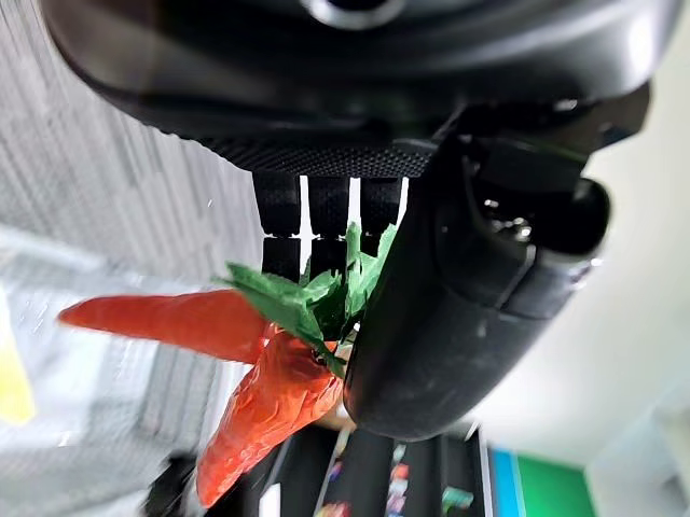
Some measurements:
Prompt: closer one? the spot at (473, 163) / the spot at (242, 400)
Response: spot at (473, 163)

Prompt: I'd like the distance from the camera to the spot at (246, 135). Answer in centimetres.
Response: 5.9

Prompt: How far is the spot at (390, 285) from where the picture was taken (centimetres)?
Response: 6.6

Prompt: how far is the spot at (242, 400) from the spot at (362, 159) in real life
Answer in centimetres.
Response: 10.8

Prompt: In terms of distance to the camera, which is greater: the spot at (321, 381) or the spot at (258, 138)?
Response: spot at (321, 381)

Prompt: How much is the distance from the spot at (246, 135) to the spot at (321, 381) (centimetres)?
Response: 8.4

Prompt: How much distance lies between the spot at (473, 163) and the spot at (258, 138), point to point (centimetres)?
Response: 3.9

